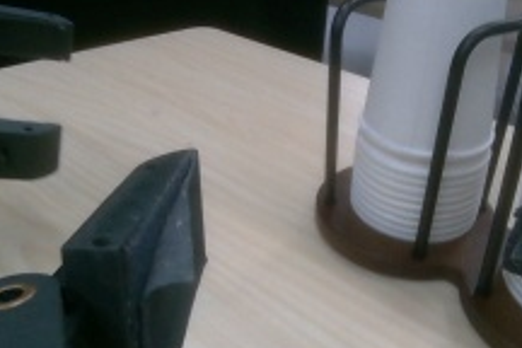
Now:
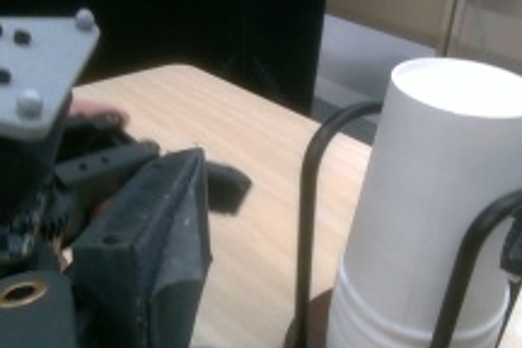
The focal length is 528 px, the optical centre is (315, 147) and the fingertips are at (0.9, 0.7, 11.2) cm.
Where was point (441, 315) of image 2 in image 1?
[438, 131]
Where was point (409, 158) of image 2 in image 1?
[412, 7]
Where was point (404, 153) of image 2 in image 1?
[409, 2]
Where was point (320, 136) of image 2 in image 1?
[341, 11]
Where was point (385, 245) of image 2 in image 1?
[395, 83]
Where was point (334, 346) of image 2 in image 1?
[356, 185]
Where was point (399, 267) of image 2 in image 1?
[408, 94]
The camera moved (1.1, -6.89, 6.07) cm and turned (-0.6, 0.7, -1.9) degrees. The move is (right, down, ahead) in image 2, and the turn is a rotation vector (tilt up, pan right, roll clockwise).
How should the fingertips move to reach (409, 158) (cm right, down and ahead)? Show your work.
In image 1: (412, 7)
Lens distortion: small
With the camera's turn undone = (412, 7) rotated by (0.6, -0.7, 1.9) degrees = (410, 5)
Disparity in y = 5 - 158 = -153 px
Pixels from centre = 5 - 147 = -142 px
Depth = (focal length × move down - pixels from centre × move ahead) / disparity = (528 × (-6.89) - (-142) × 6.07) / (-153) = (-3637.92 - (-861.94)) / (-153) = -2775.98 / (-153) = 18.1 cm
Right of the camera = (x - centre x) × depth / focal length = (409 - 315) × 18.1 / 528 = 3.2 cm
Down from the camera = (y - centre y) × depth / focal length = (158 - 147) × 18.1 / 528 = 0.4 cm
From the fingertips = (right, down, depth) - fingertips = (3.2, 0.4, 18.1) - (0.9, 0.7, 11.2) = (2.3, -0.3, 6.9) cm
If I closed now, would that point be between the fingertips? no
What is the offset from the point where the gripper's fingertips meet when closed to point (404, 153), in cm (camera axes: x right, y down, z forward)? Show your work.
In image 1: (409, 2)
Lens distortion: small
With the camera's turn undone = (409, 2) rotated by (0.6, -0.7, 1.9) degrees = (407, -1)
Disparity in y = -1 - 153 = -154 px
Pixels from centre = -1 - 147 = -148 px
Depth = (focal length × move down - pixels from centre × move ahead) / disparity = (528 × (-6.89) - (-148) × 6.07) / (-154) = (-3637.92 - (-898.36)) / (-154) = -2739.56 / (-154) = 17.8 cm
Right of the camera = (x - centre x) × depth / focal length = (404 - 315) × 17.8 / 528 = 3.0 cm
Down from the camera = (y - centre y) × depth / focal length = (153 - 147) × 17.8 / 528 = 0.2 cm
From the fingertips = (right, down, depth) - fingertips = (3.0, 0.2, 17.8) - (0.9, 0.7, 11.2) = (2.1, -0.5, 6.6) cm
If I closed now, would that point be between the fingertips? no
